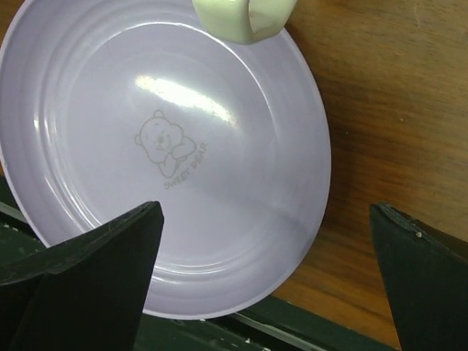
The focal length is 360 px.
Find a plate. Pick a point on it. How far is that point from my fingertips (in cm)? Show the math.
Where the fingertips would meet: at (263, 209), depth ≈ 14.9 cm
Plate: at (150, 124), depth ≈ 21.0 cm
Forward = object depth - fingertip depth = 21.0 - 14.9 = 6.1 cm
Right of the fingertips ≈ -6.7 cm
Down from the fingertips ≈ -4.2 cm
Total distance = √(forward² + right² + down²) = √(6.1² + (-6.7)² + (-4.2)²) = 10.0 cm
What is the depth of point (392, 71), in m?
0.17
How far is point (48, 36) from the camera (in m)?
0.20
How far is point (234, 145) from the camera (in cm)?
19.9
